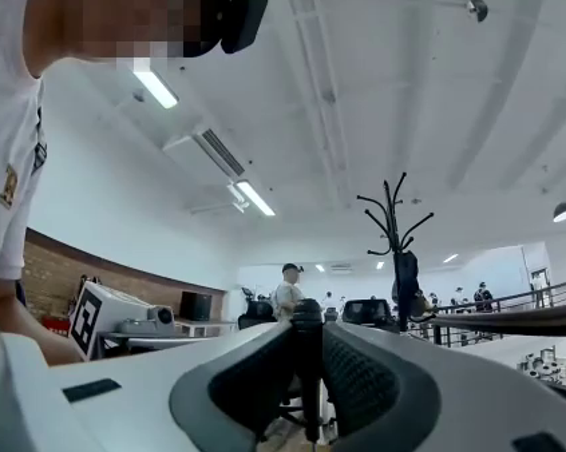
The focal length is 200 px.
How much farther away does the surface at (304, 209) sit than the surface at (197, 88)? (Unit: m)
2.9 m
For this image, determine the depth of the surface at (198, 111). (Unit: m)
2.7 m
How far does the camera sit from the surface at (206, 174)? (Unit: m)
3.2 m
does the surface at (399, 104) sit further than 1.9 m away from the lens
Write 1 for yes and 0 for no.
1
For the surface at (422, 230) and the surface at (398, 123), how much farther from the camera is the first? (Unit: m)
1.6 m
